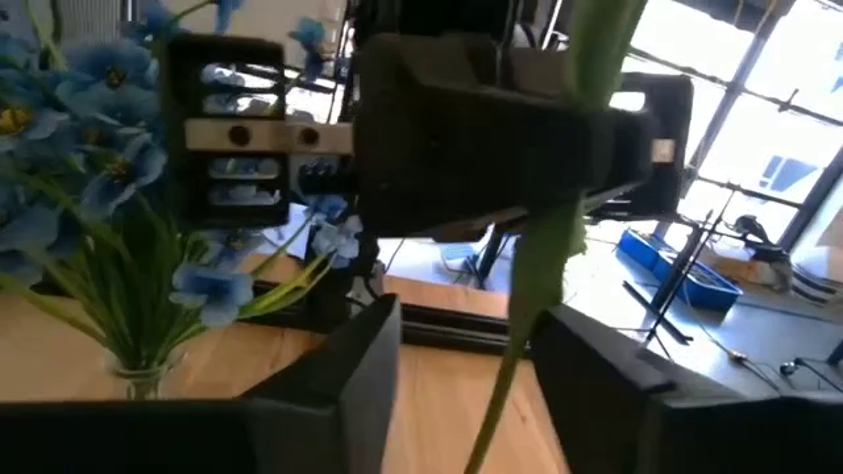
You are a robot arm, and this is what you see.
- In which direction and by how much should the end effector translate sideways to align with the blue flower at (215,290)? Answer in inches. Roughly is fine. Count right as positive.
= -4
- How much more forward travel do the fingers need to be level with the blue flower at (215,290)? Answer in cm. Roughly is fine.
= 9
